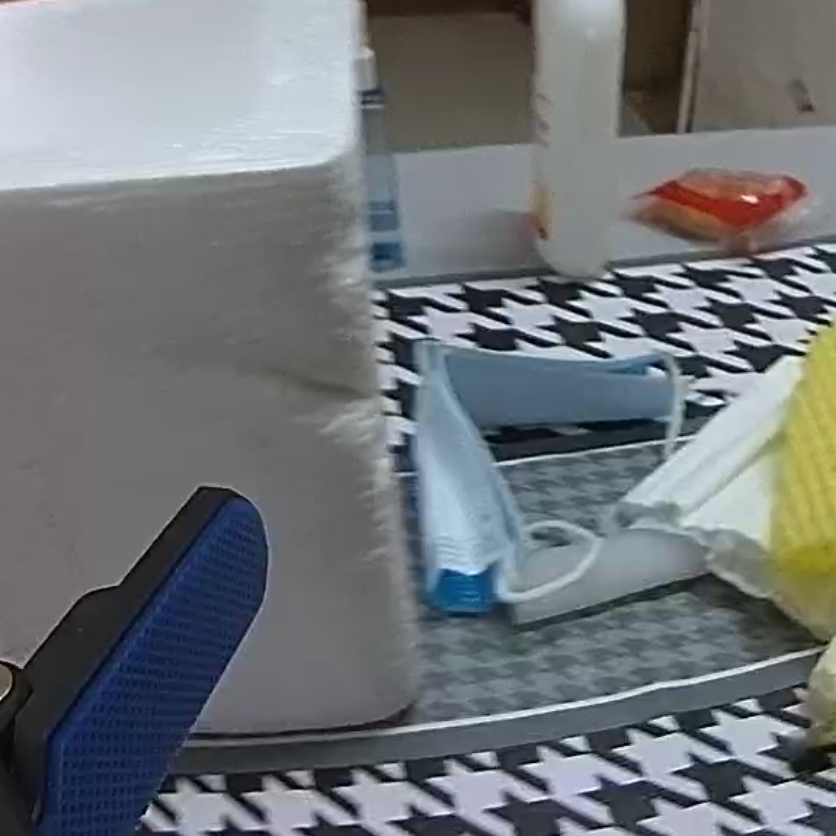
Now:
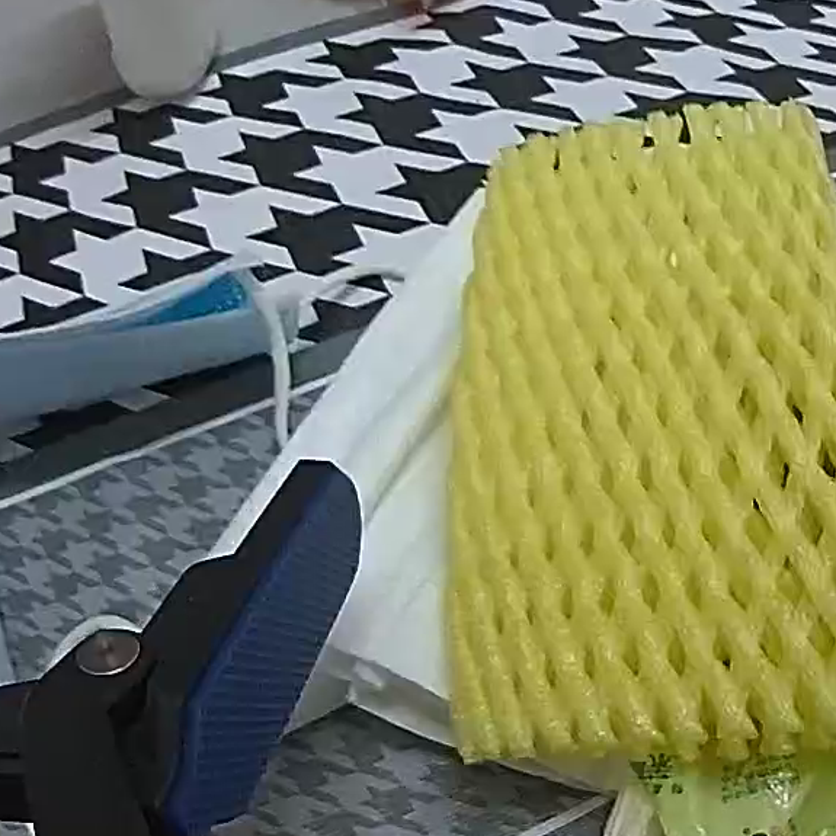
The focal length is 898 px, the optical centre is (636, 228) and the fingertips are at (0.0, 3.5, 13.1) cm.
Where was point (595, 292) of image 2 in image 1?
out of view
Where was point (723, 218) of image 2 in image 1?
out of view
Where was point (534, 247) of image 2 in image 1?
[823, 374]
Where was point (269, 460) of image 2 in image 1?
[658, 465]
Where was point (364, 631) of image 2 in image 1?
[721, 525]
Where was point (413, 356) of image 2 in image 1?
[754, 419]
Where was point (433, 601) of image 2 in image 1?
[762, 516]
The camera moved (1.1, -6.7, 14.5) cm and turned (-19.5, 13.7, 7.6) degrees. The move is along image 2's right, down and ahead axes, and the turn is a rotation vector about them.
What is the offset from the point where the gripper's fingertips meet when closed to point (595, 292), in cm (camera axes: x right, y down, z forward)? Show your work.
Match in image 1: out of view, so can't triangulate
Depth by eye ≈ 14.9 cm
Right of the camera = (x - centre x) × depth / focal length = (595 - 636) × 14.9 / 898 = -0.7 cm
Down from the camera = (y - centre y) × depth / focal length = (292 - 228) × 14.9 / 898 = 1.1 cm
From the fingertips = (right, down, depth) - fingertips = (-0.7, 1.1, 14.9) - (0.0, 3.5, 13.1) = (-0.7, -2.4, 1.8) cm
Is that point where the fingertips would close? no
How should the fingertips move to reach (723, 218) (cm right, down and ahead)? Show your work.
Match in image 1: out of view, so can't triangulate
Depth by eye ≈ 15.4 cm
Right of the camera = (x - centre x) × depth / focal length = (723 - 636) × 15.4 / 898 = 1.5 cm
Down from the camera = (y - centre y) × depth / focal length = (218 - 228) × 15.4 / 898 = -0.2 cm
From the fingertips = (right, down, depth) - fingertips = (1.5, -0.2, 15.4) - (0.0, 3.5, 13.1) = (1.5, -3.7, 2.3) cm
Is that point where the fingertips would close? no
